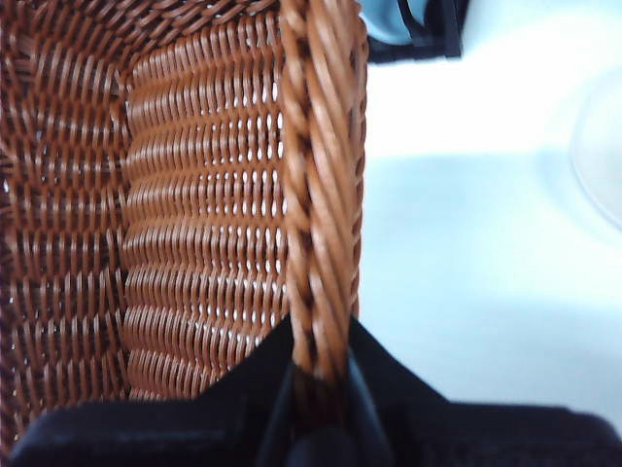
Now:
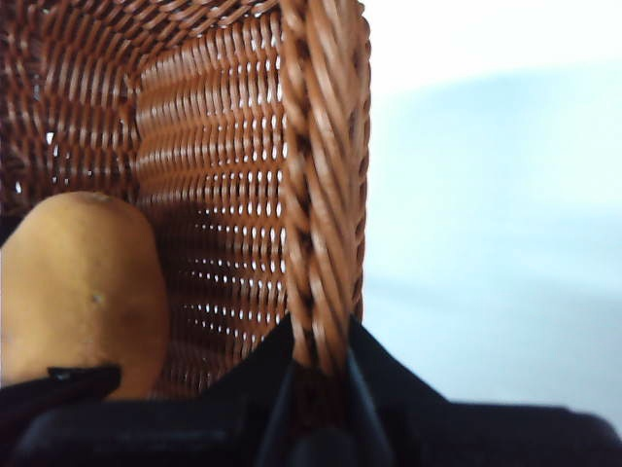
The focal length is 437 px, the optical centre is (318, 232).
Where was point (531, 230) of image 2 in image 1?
hidden
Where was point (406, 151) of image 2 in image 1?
hidden
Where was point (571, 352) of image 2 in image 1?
hidden
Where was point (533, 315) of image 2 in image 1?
hidden
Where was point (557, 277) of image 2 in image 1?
hidden
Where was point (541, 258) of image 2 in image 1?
hidden
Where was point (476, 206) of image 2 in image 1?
hidden
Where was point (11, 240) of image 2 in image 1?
out of view
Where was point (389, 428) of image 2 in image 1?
on the gripper
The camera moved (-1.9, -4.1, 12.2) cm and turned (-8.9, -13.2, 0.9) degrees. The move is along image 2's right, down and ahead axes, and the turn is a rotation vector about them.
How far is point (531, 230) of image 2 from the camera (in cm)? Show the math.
Match in image 1: hidden, so can't triangulate
Estimated depth ≈ 27.2 cm
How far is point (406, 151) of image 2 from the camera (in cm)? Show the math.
Match in image 1: hidden, so can't triangulate
Estimated depth ≈ 34.5 cm
